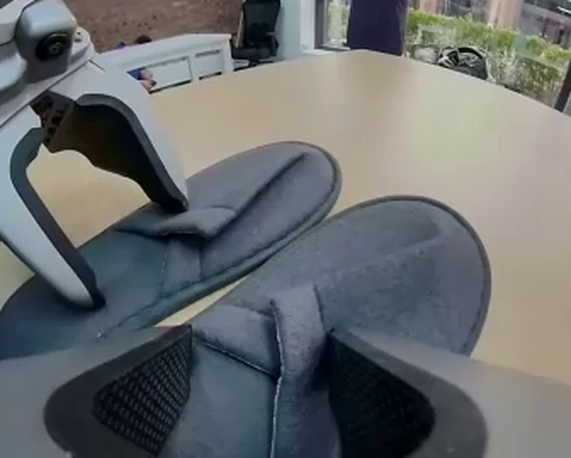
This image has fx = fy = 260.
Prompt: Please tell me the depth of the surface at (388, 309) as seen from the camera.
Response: approx. 10.6 centimetres

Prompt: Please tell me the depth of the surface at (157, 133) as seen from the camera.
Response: approx. 13.2 centimetres

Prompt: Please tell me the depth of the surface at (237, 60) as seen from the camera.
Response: approx. 271.6 centimetres

